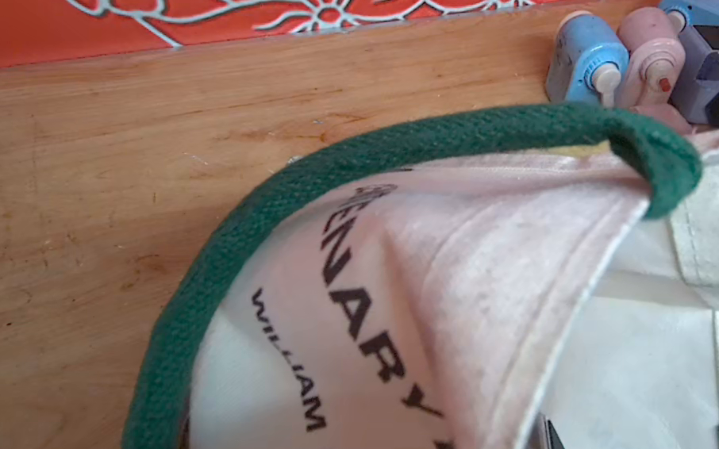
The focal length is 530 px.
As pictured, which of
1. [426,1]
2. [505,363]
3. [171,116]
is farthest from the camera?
[426,1]

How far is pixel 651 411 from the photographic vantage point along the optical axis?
0.208 m

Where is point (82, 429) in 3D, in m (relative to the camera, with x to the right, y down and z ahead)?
(-0.143, 0.100, 0.345)

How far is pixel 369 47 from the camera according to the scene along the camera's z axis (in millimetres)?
571

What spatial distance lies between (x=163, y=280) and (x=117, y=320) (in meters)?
0.033

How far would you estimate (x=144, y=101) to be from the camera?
20.41 inches

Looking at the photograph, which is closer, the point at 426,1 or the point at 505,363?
the point at 505,363

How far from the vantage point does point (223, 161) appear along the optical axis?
1.535 feet

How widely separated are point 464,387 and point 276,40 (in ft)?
1.774

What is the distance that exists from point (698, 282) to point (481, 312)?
0.149 m

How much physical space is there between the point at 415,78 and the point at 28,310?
1.138 feet

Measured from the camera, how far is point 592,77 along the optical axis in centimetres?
44.8

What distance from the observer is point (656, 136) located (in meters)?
0.098

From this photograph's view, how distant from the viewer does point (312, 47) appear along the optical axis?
0.571 metres

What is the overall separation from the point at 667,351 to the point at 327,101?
1.254 feet

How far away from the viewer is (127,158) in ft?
1.555

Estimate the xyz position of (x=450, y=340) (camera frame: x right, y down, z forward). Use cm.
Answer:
(1.6, 1.8, 9.4)

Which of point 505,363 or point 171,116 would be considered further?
point 171,116

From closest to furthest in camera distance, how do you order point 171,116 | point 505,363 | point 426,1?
point 505,363 < point 171,116 < point 426,1

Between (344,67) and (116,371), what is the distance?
31.9 cm

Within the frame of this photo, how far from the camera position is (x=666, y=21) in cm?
45.0

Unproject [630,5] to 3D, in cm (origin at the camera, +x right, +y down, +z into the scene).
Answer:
(37.4, -28.2, 65.1)
